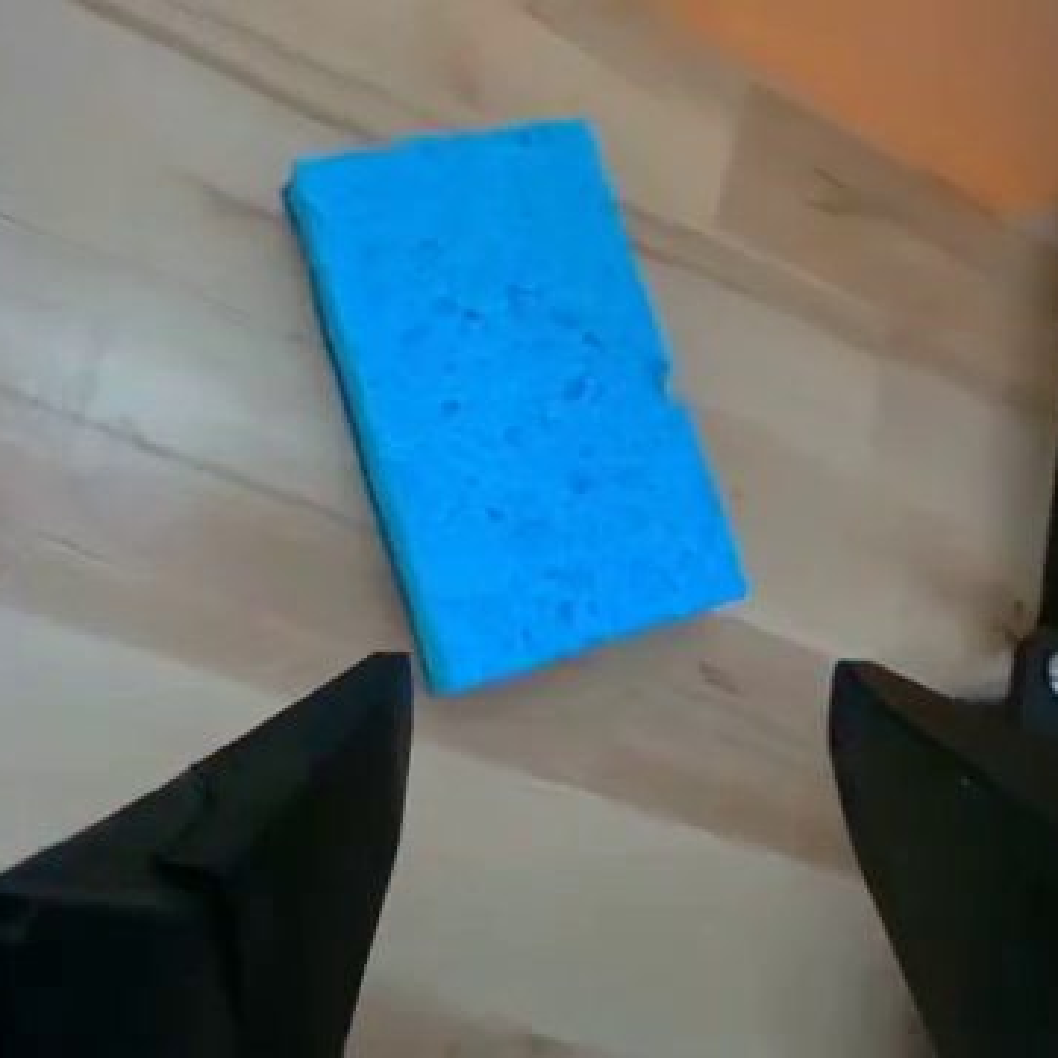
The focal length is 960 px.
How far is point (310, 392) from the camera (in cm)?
18.5
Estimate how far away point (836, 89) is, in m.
0.234
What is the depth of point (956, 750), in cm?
8.0
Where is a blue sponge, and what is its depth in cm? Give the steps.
Location: (548, 504)
Endpoints: (435, 140), (591, 645)
Size in pixels = √((591 - 435)² + (645 - 140)²) = 529 px
Real size ≈ 10.2 cm
Distance = focal length × real size / size in pixels = 960 × 10.2 / 529 = 18.5 cm
